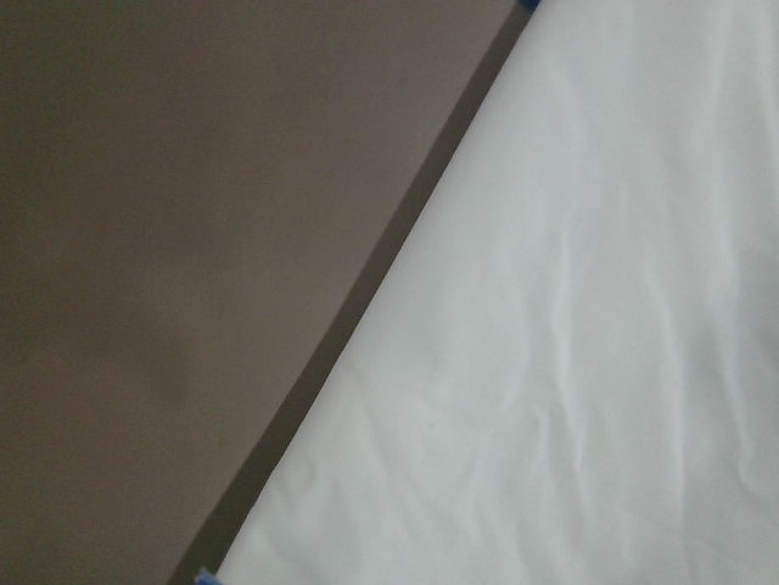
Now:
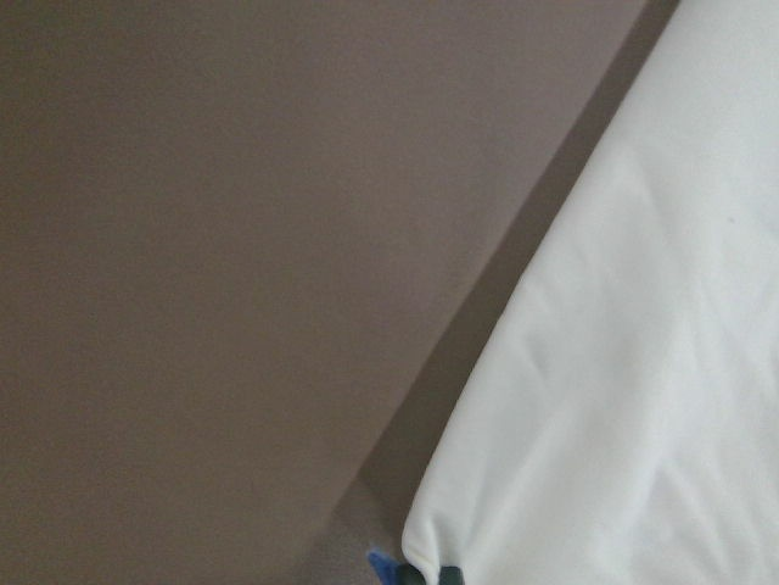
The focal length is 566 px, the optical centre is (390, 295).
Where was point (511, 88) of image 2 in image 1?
[268, 323]
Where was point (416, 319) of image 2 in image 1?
[190, 524]
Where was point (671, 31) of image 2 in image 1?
[405, 262]
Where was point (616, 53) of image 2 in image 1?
[358, 285]
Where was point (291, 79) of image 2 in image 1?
[61, 336]
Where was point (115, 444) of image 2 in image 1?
out of view
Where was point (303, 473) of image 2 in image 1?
out of view
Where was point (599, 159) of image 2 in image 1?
[345, 374]
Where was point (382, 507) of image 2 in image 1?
out of view
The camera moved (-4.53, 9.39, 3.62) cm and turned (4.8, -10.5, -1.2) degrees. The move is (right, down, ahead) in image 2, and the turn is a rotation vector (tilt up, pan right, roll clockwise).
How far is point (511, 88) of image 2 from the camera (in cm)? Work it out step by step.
Same point in image 1: (268, 323)
Lens distortion: small
With the camera's turn undone = (268, 323) rotated by (-4.8, 10.5, 1.2) degrees = (372, 368)
Parallax in y = 368 - 88 = 280 px
Pixels from centre = 368 - 295 = 73 px
Depth = (focal length · move down - pixels from centre · move ahead) / parallax = (566 · 9.39 - 73 · 3.62) / 280 = (5314.74 - 264.26) / 280 = 5050.48 / 280 = 18.0 cm
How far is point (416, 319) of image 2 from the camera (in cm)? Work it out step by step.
Same point in image 1: (190, 524)
Lens distortion: small
With the camera's turn undone = (190, 524) rotated by (-4.8, 10.5, 1.2) degrees = (291, 566)
Parallax in y = 566 - 319 = 247 px
Pixels from centre = 566 - 295 = 271 px
Depth = (focal length · move down - pixels from centre · move ahead) / parallax = (566 · 9.39 - 271 · 3.62) / 247 = (5314.74 - 981.02) / 247 = 4333.72 / 247 = 17.5 cm
